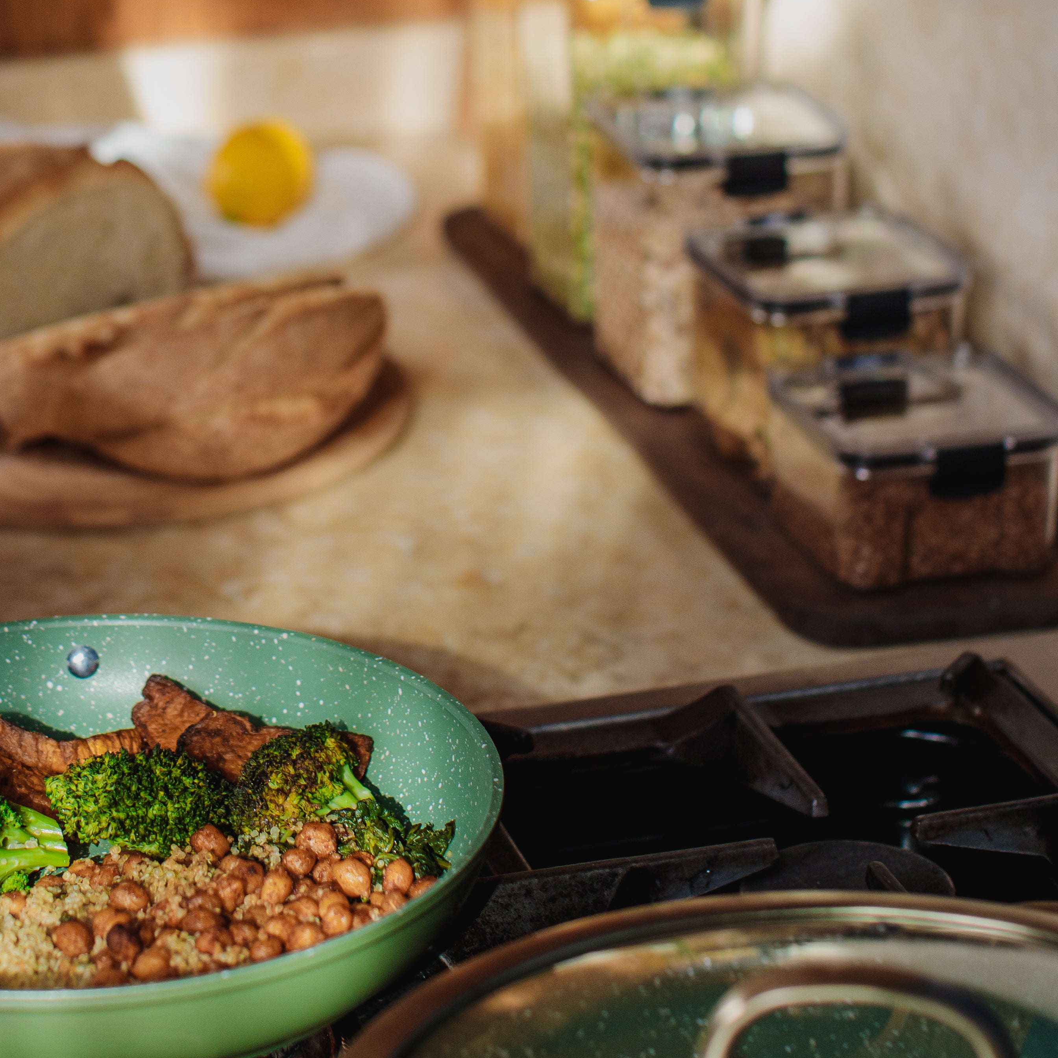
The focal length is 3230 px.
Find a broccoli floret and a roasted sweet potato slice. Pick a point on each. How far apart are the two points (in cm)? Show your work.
Broccoli floret: at (330, 797), depth ≈ 95.6 cm
Roasted sweet potato slice: at (211, 729), depth ≈ 99.4 cm
Difference across the image ≈ 3.9 cm
Depth difference = 99.4 − 95.6 = 3.8 cm
Total distance = √(difference across the image² + depth difference²) = √(3.9² + 3.8²) = 5.4 cm
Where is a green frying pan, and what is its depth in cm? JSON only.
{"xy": [65, 700], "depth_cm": 102.4}
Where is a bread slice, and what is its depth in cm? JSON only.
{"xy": [194, 376], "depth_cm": 143.1}
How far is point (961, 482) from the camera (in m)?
1.26
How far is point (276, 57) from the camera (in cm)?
201.1
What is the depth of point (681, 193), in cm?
146.8
